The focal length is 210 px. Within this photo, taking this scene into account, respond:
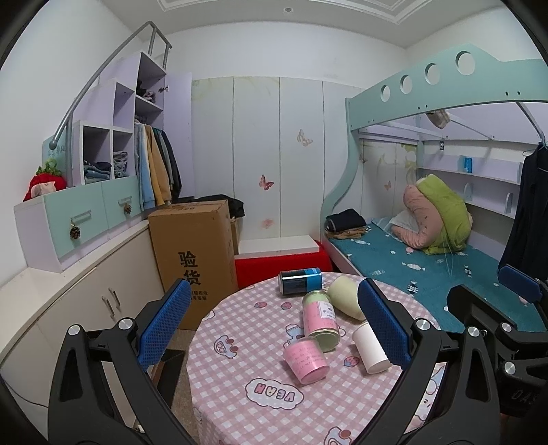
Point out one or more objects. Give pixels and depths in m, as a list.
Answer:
- pink cup [307, 357]: 0.285 m
- round table [239, 342]: 0.384 m
- white cup [371, 348]: 0.286 m

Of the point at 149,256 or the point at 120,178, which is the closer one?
the point at 120,178

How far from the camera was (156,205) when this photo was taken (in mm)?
1167

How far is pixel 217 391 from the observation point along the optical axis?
26.0 cm

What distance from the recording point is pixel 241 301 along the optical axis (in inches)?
20.87

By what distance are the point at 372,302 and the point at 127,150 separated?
142.7cm

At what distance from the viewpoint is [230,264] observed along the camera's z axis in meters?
1.25

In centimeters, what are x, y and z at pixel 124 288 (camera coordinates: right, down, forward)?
(-69.5, 31.6, 75.7)

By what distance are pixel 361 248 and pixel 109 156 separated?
173.8cm

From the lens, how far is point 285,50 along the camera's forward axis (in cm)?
148.0

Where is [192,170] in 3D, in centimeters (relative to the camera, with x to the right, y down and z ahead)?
(-67.8, -40.8, 160.9)

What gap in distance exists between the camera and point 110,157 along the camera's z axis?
2.662ft

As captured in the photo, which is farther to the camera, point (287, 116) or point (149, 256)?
point (287, 116)

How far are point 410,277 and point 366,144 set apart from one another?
4.242ft

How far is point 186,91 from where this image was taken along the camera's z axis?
4.645 ft

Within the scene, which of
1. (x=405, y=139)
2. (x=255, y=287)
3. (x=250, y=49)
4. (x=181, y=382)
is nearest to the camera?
(x=255, y=287)

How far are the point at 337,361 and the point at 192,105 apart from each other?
6.276 ft

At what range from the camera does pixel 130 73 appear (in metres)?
0.88
